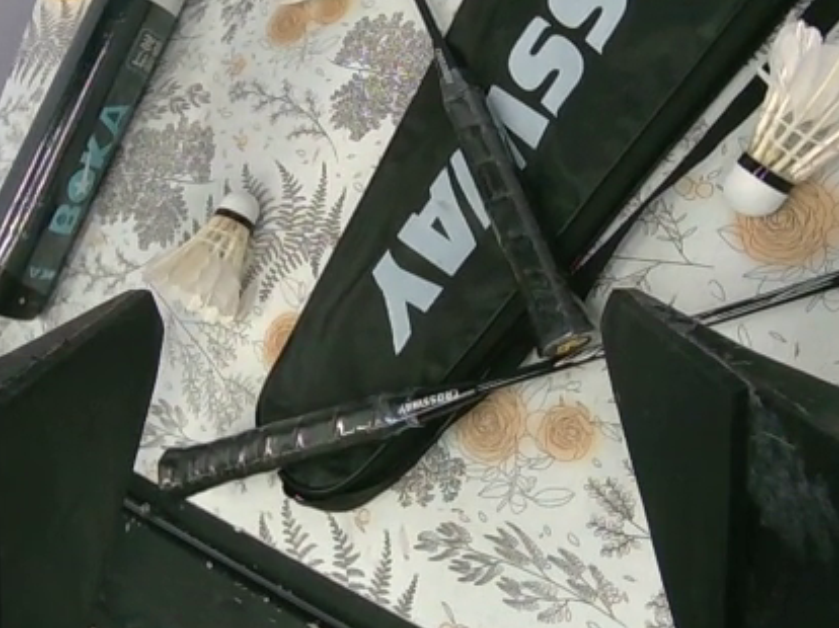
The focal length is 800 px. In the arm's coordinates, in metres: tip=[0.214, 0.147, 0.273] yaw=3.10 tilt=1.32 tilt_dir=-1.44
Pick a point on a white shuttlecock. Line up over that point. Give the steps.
White shuttlecock: at (829, 100)
Going straight down, the gripper lands at: (717, 440)
Error right in the picture ~ 0.076 m
Error up in the picture ~ 0.121 m
Picture right, in the arm's axes = (cos(yaw), sin(yaw)) = (cos(3.10), sin(3.10)) = (-0.999, 0.042)
Picture up, in the arm's axes = (-sin(yaw), cos(yaw)) = (-0.042, -0.999)
Move = error right * picture right + error up * picture up = 0.076 * (-0.999, 0.042) + 0.121 * (-0.042, -0.999) = (-0.081, -0.118) m
Goal = tip + move = (0.214, 0.147) + (-0.081, -0.118) = (0.133, 0.029) m
Distance to move = sqrt((-0.081)**2 + (-0.118)**2) = 0.143 m
Lined up before moving (within 0.02 m)? 0.143 >= 0.02, so no
